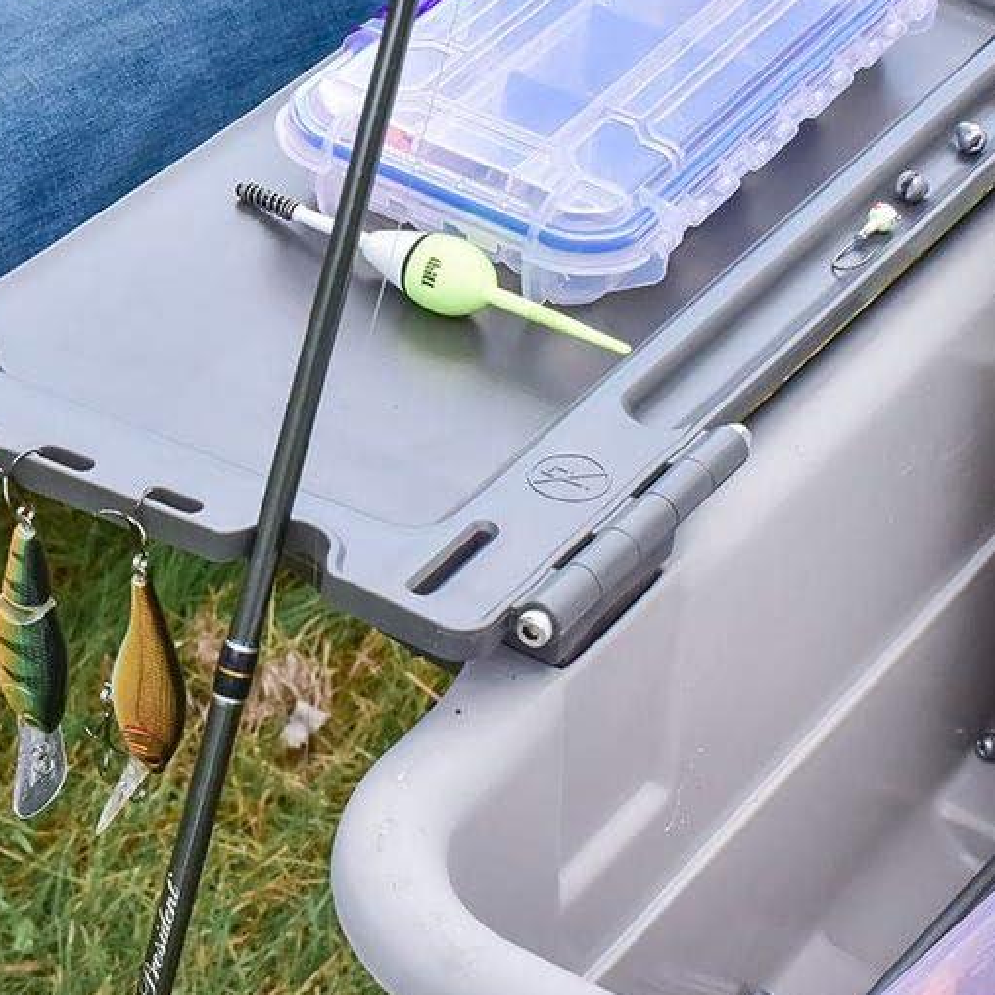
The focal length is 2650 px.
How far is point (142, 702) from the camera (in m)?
1.16
